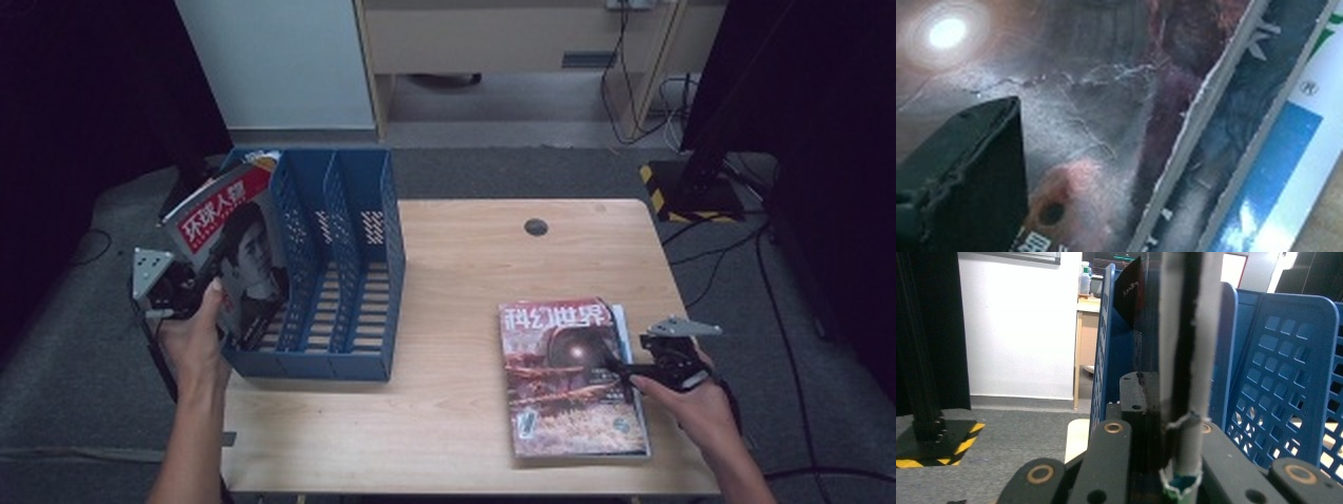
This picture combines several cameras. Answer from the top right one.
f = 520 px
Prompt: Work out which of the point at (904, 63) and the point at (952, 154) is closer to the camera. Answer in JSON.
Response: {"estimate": "point at (952, 154)"}

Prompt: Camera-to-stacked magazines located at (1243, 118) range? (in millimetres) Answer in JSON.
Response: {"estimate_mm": 113}

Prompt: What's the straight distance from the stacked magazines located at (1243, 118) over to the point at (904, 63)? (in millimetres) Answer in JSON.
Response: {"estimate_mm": 80}

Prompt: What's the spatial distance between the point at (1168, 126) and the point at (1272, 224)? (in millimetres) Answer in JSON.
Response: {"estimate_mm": 31}

